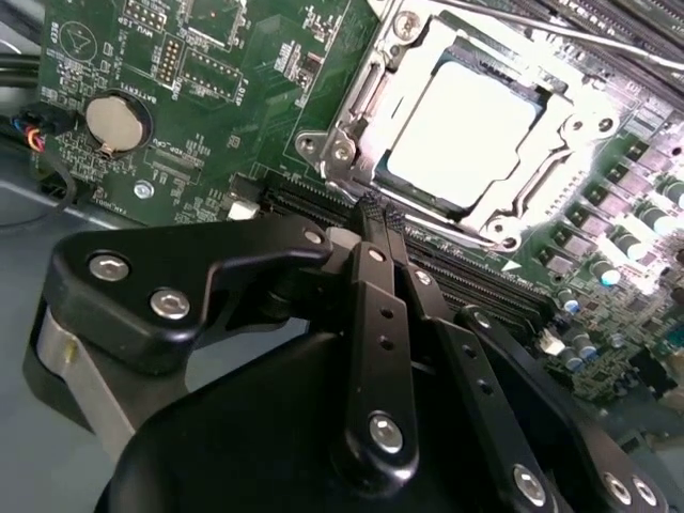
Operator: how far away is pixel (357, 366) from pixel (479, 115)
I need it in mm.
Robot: ~108 mm.
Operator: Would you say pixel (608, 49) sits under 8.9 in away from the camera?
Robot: Yep.
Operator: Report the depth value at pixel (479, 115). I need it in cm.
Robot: ~14.5 cm.
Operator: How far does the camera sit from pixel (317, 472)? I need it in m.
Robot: ~0.060 m.
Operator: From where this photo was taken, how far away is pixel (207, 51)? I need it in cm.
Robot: ~14.4 cm.
